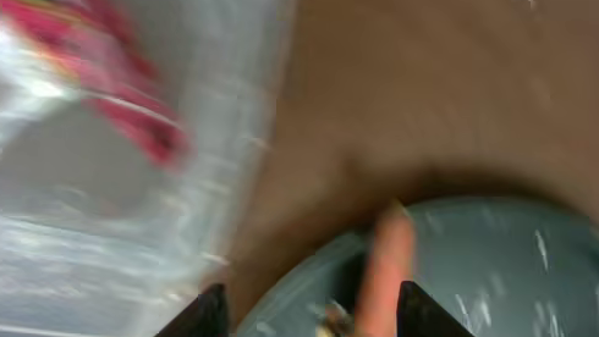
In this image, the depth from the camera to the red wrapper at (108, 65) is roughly 8 in.
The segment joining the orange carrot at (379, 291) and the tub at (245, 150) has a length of 5 in.
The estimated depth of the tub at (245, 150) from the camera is 9 in.
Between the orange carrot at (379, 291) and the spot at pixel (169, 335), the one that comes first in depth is the spot at pixel (169, 335).
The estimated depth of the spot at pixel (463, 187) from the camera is 10 in.
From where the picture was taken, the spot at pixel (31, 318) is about 9 in away.
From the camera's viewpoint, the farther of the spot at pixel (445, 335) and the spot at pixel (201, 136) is the spot at pixel (201, 136).
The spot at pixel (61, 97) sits 9 in from the camera.
